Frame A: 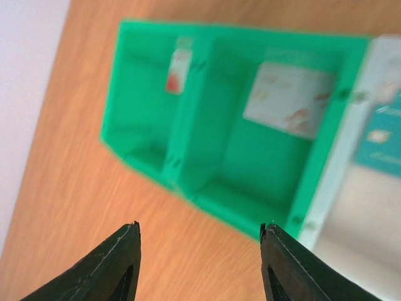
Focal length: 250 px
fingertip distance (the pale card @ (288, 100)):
18.7 centimetres
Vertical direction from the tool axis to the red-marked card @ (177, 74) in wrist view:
up
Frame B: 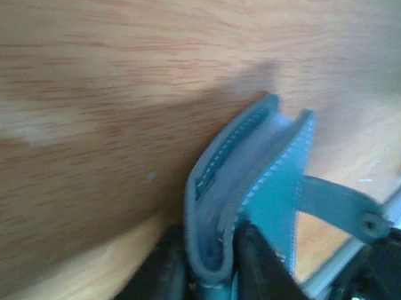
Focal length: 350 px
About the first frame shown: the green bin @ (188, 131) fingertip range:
13.4 centimetres
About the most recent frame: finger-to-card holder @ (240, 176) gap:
2.2 centimetres
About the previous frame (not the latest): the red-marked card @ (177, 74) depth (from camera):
32.2 centimetres
